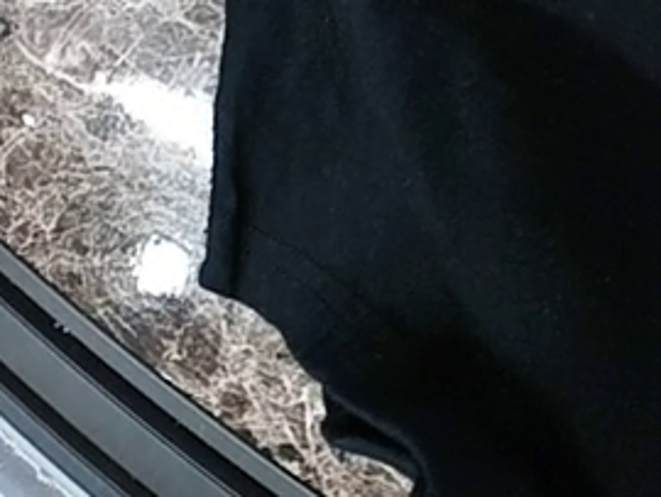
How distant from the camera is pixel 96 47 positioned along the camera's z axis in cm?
24.2

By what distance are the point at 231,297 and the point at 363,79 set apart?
7.3 cm

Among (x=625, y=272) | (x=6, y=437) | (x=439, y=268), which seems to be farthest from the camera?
(x=6, y=437)

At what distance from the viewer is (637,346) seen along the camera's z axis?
0.185 meters

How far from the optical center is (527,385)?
0.194 m

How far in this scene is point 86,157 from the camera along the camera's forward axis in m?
0.249

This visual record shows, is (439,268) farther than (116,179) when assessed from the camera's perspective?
No

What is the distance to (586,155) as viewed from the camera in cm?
18.6

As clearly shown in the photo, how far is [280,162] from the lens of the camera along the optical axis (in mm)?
224

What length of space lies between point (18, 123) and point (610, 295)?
0.189 metres

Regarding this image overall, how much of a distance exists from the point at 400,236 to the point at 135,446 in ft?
0.379

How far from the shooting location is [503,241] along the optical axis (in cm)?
19.2

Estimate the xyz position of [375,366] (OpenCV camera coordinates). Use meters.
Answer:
(0.012, 0.030, 0.217)

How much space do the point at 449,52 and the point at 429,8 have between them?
0.012 metres

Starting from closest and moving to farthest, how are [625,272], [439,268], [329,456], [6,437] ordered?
1. [625,272]
2. [439,268]
3. [329,456]
4. [6,437]

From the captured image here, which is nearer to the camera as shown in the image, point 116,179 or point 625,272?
point 625,272

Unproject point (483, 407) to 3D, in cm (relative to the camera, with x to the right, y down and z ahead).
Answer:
(3.6, 3.9, 19.9)

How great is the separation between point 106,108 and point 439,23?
106mm

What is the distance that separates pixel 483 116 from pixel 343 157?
41 mm

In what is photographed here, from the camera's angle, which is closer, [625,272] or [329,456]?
[625,272]

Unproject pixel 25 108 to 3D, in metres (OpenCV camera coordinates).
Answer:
(-0.099, -0.043, 0.257)

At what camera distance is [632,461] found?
0.187 m

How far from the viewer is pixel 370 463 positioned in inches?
8.93
